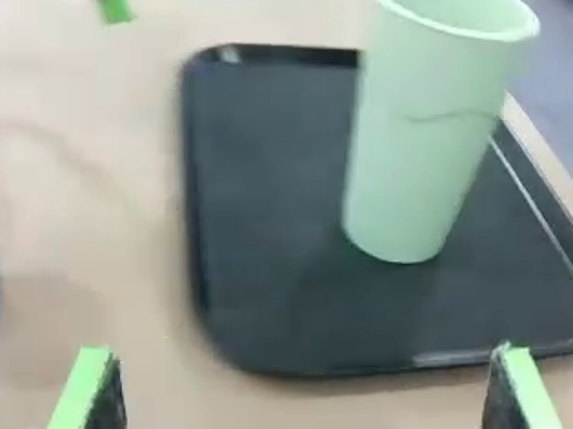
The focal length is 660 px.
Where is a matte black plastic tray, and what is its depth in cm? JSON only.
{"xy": [293, 300], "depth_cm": 36.3}
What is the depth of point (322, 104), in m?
0.532
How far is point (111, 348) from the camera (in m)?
0.325
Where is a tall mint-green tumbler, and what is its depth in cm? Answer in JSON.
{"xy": [448, 40], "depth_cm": 29.2}
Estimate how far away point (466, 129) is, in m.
0.329
